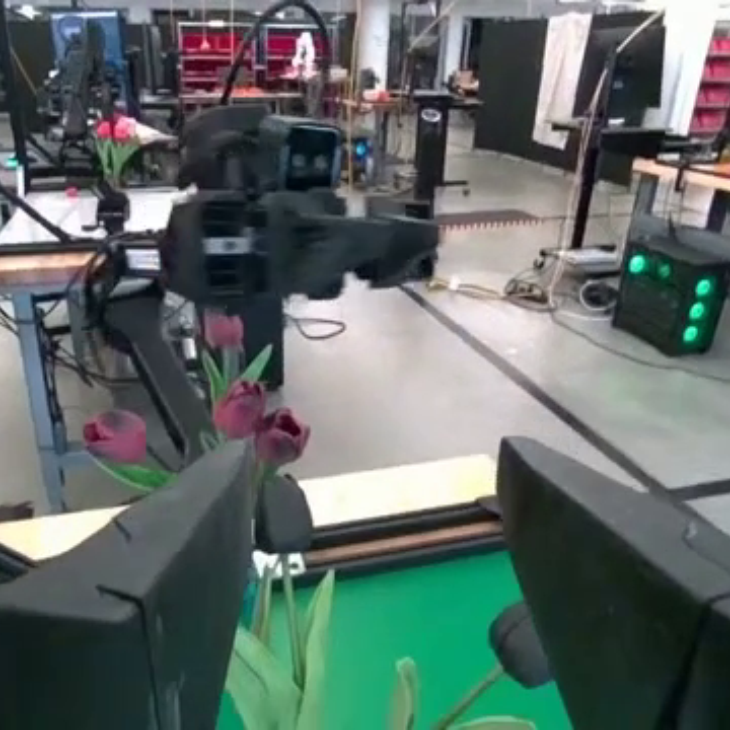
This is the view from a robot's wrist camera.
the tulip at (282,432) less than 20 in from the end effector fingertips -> yep
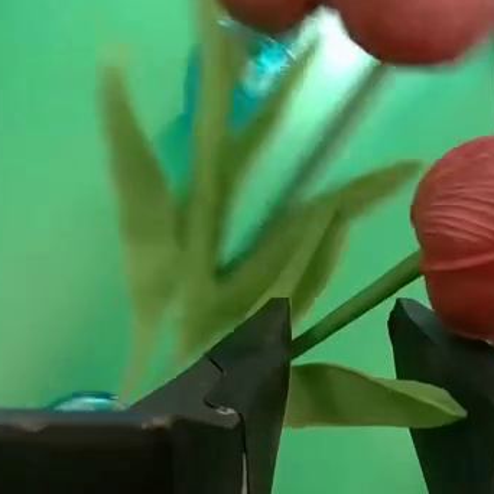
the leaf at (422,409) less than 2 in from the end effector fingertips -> yep
